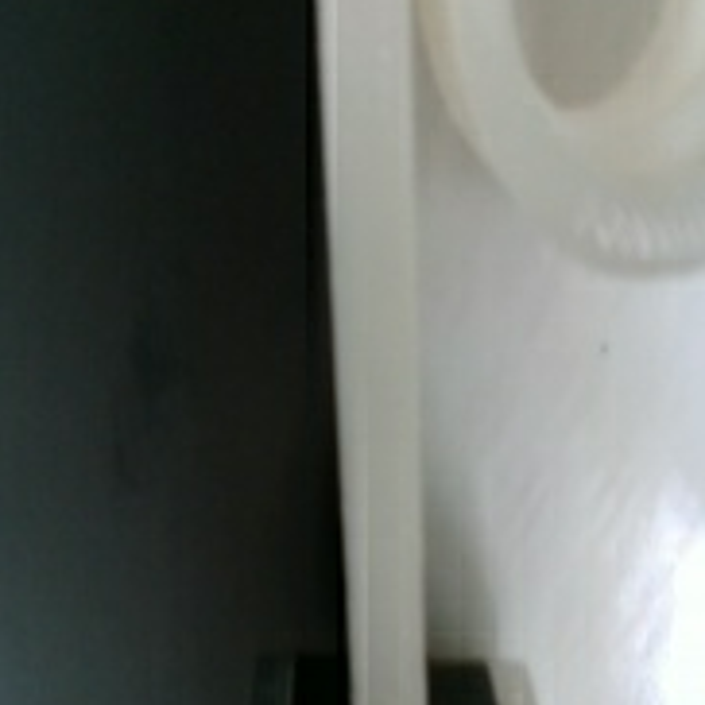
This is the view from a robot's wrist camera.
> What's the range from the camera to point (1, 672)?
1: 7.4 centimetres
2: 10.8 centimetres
2: 10.8 centimetres
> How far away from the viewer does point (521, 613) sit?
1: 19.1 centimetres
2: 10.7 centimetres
2: 10.7 centimetres
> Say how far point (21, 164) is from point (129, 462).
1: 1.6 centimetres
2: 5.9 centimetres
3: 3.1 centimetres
3: 3.1 centimetres
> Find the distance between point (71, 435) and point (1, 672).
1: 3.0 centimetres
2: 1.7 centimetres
1: 3.0 centimetres
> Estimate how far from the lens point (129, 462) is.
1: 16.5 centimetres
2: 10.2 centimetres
2: 10.2 centimetres
